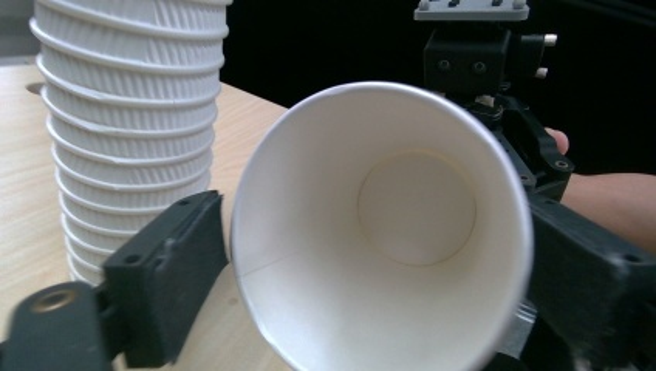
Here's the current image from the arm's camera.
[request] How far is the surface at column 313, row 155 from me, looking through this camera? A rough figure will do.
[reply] I'd estimate 11cm.
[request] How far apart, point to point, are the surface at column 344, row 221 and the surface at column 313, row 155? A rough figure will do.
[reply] Straight line: 3cm.
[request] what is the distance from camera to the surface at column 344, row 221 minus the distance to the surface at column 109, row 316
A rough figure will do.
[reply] Close to 7cm.
